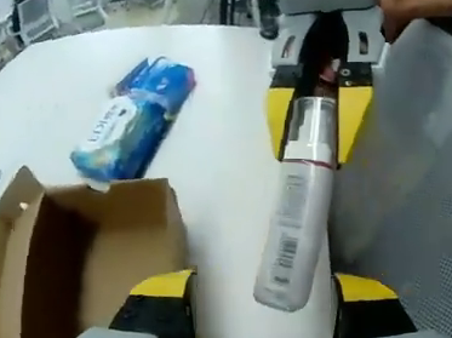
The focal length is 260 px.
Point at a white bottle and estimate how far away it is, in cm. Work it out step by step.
Position in the image: (298, 221)
Endpoints: (277, 198), (328, 209)
Size in pixels = sqrt((328 - 277)^2 + (209 - 198)^2) = 52 px
Real size ≈ 2.7 cm
Distance from the camera = focal length * real size / size in pixels = 260 * 2.7 / 52 = 13.5 cm
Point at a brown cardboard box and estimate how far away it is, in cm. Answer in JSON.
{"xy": [67, 251], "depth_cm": 22.6}
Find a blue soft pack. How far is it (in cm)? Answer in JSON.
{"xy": [118, 150], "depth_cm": 29.7}
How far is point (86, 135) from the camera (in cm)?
30.4
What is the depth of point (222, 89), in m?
0.496
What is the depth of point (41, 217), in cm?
19.3
